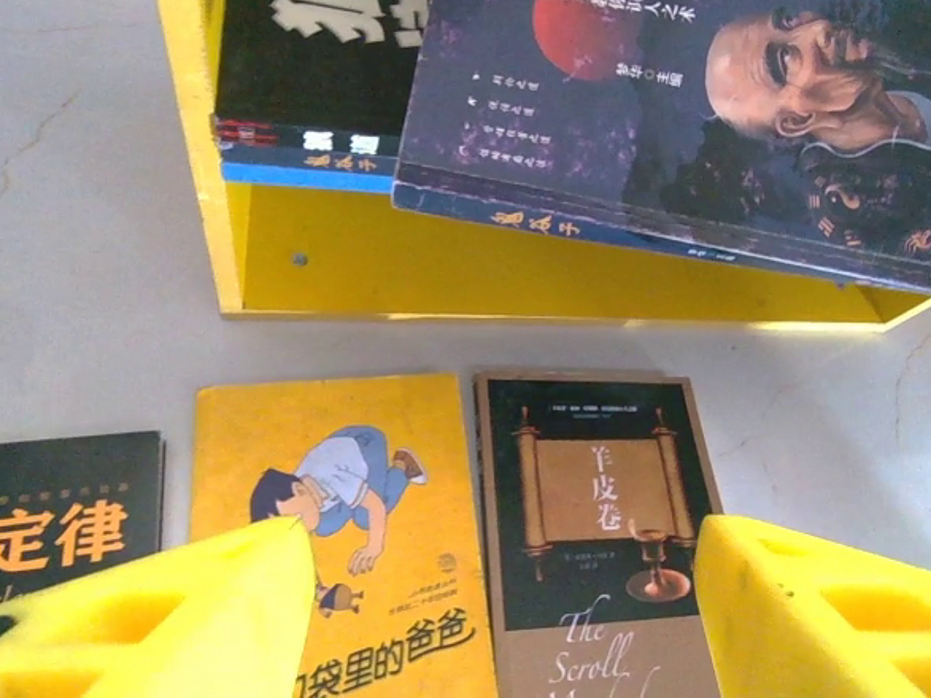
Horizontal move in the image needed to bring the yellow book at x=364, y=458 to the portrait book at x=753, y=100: right.
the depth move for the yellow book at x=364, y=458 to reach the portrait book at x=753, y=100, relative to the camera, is closer
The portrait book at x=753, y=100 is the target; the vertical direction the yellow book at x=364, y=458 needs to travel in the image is up.
